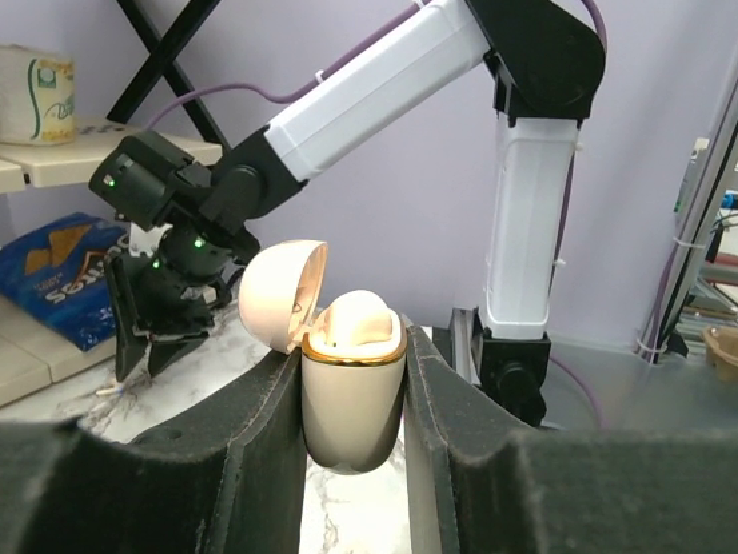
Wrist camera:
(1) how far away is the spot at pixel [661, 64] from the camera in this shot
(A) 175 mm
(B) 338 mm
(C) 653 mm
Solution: (C)
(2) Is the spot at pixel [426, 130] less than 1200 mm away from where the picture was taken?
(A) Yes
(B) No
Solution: (A)
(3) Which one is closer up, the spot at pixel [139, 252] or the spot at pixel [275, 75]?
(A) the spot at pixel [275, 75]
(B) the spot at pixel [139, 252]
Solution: (B)
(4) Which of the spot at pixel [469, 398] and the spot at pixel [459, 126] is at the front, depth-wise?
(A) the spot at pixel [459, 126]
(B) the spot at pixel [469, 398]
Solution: (B)
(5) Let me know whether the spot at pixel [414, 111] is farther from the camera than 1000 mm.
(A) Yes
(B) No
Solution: (B)
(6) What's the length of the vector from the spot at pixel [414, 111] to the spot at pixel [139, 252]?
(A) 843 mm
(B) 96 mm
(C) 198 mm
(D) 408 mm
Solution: (D)
